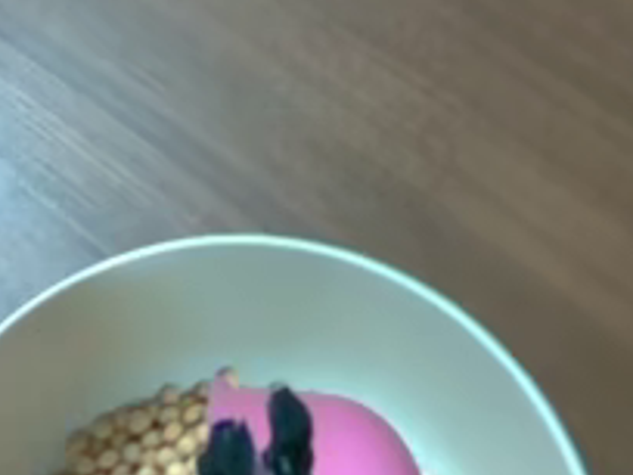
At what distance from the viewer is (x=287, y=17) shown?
0.43 m

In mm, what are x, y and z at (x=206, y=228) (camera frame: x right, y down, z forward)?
(-43, -4, 383)

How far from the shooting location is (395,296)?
26.4 cm

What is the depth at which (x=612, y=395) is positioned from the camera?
0.36 metres

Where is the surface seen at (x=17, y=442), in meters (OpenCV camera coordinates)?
(-0.082, 0.056, 0.274)

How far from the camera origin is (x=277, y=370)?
302 mm

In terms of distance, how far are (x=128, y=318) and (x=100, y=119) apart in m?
0.15

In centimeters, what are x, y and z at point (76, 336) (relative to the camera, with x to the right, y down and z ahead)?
(-6.5, 2.6, 26.8)

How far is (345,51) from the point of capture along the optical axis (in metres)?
0.42

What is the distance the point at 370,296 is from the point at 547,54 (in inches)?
7.93

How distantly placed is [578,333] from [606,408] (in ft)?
0.09

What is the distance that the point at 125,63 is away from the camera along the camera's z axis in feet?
1.37

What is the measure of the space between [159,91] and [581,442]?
8.27 inches

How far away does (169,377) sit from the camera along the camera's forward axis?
0.980 feet

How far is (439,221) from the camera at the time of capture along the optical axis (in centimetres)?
38.9

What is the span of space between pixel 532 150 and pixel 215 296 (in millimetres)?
177

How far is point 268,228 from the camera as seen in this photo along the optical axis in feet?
1.26
